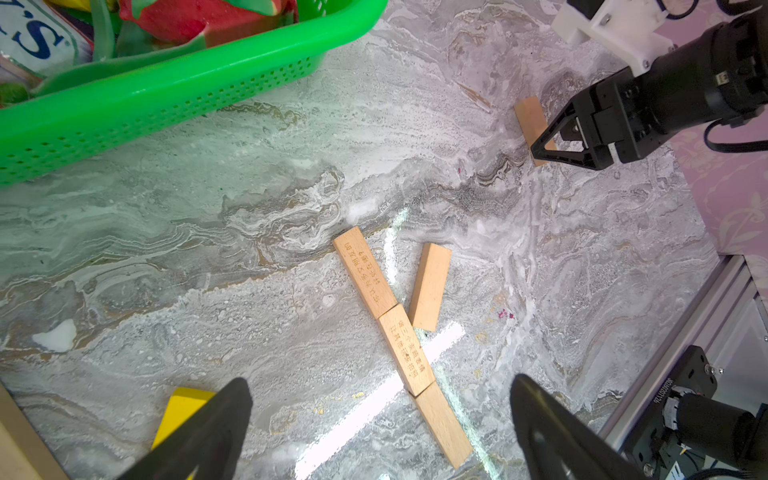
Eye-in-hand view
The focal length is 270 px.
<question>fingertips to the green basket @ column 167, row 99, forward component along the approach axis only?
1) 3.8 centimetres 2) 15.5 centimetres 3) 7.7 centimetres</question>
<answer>3</answer>
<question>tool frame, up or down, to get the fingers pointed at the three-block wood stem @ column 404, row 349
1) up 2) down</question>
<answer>2</answer>
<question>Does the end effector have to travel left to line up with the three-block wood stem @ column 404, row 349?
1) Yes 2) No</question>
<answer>2</answer>
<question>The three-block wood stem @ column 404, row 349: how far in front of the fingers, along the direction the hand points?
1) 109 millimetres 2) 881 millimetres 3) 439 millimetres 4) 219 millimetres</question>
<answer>1</answer>
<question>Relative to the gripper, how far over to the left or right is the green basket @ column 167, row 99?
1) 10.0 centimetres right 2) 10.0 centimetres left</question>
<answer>2</answer>
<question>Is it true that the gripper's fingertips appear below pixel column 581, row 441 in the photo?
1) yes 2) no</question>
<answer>2</answer>
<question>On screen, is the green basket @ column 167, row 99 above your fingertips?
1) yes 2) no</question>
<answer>1</answer>
